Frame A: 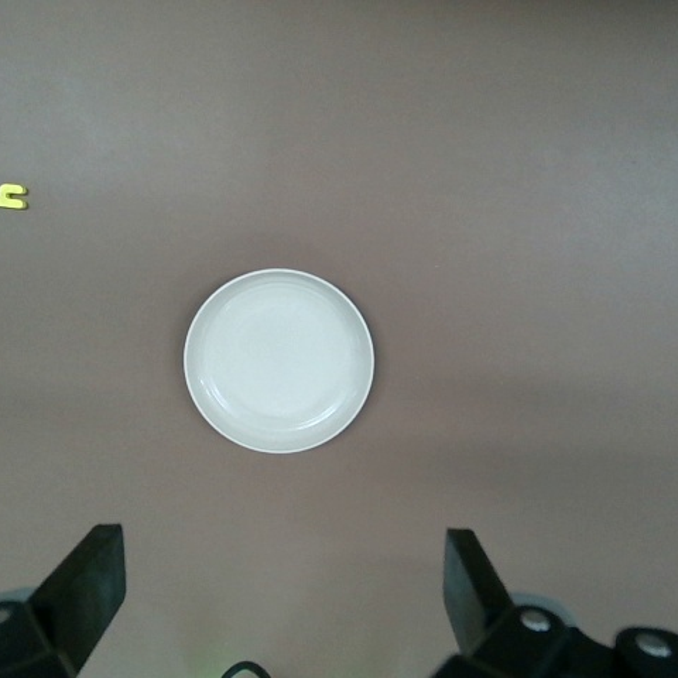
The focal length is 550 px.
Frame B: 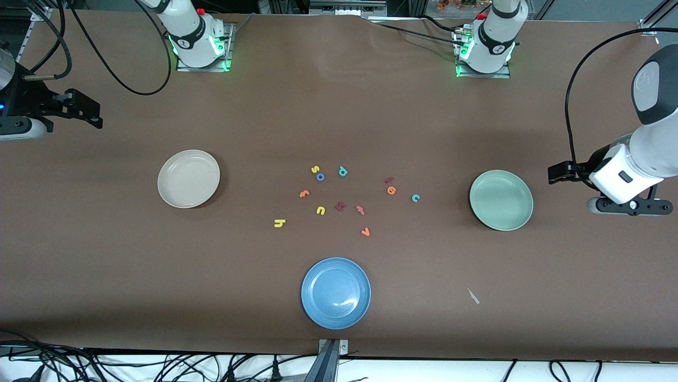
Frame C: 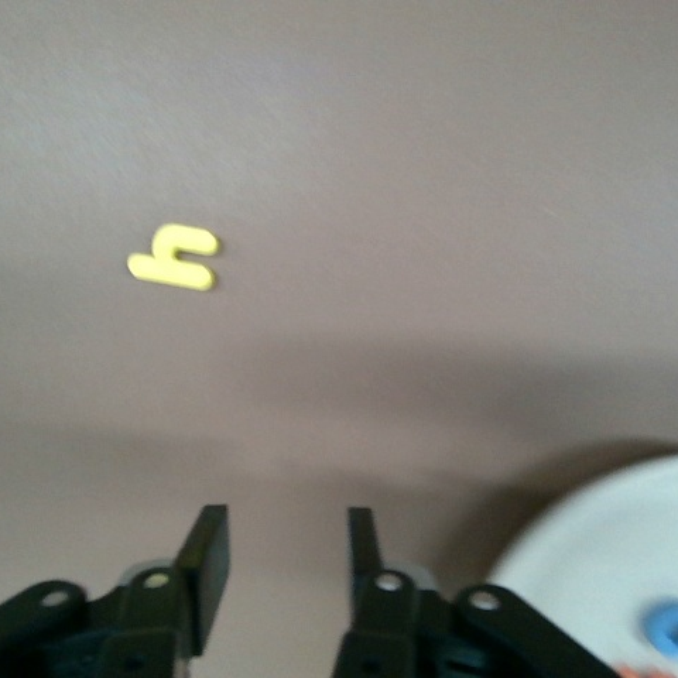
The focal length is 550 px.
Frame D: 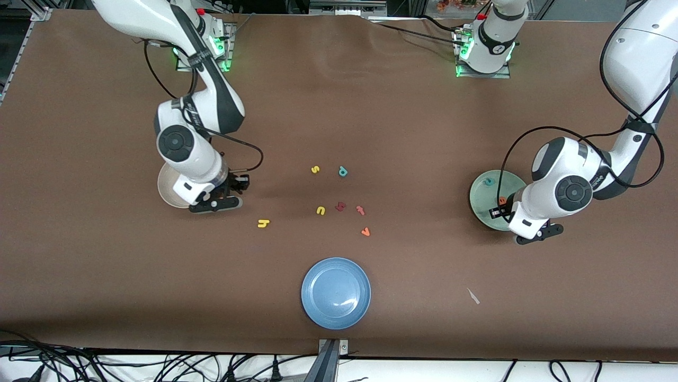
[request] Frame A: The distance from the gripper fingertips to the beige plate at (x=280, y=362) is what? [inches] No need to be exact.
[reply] Roughly 17 inches.
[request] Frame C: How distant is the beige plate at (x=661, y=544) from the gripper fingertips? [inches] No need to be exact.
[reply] approx 7 inches
